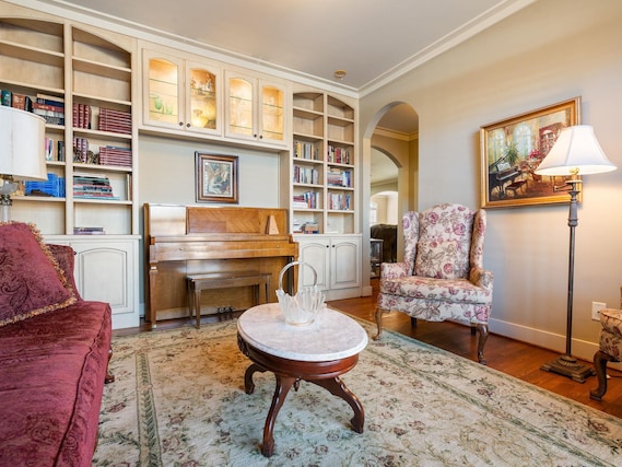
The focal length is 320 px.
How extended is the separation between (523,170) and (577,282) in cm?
89

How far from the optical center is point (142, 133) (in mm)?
3153

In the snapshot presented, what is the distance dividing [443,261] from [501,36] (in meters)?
1.90

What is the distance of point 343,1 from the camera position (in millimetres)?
2462

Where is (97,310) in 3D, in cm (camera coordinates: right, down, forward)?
(-102, 37, 156)

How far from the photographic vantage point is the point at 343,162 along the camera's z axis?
422cm

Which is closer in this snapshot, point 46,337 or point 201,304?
point 46,337

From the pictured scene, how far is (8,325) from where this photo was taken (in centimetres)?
128

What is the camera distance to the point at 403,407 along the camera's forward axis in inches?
60.2

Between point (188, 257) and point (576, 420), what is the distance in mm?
2800

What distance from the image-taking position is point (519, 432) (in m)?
1.32

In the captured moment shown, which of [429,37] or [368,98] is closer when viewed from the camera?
[429,37]

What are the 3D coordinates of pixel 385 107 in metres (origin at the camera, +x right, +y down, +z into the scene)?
(0.90, -1.51, 3.80)

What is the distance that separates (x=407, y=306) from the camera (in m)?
2.35

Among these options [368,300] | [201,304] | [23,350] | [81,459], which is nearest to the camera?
[81,459]

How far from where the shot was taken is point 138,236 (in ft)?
9.34

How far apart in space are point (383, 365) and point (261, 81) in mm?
3100

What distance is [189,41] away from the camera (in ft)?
10.1

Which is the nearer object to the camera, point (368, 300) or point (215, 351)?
point (215, 351)

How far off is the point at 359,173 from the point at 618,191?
8.69ft

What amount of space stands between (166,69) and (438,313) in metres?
3.24

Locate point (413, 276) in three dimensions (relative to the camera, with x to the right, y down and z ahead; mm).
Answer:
(877, 363, 2685)

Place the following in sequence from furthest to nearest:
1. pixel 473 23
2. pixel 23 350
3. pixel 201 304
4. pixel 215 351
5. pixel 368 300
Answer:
1. pixel 368 300
2. pixel 201 304
3. pixel 473 23
4. pixel 215 351
5. pixel 23 350
